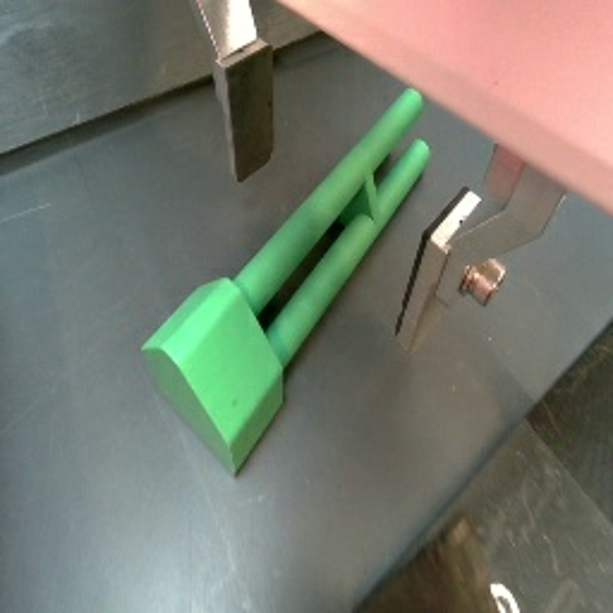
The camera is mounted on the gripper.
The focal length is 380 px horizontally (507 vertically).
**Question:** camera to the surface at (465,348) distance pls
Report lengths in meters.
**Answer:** About 0.148 meters from the camera.

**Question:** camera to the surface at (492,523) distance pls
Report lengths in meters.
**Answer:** About 0.113 meters from the camera.

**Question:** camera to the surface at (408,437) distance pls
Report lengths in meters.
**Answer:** About 0.131 meters from the camera.

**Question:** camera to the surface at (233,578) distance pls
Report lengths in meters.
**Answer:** About 0.110 meters from the camera.

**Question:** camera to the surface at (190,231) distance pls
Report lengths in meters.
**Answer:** About 0.173 meters from the camera.

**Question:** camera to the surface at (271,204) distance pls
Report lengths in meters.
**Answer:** About 0.182 meters from the camera.

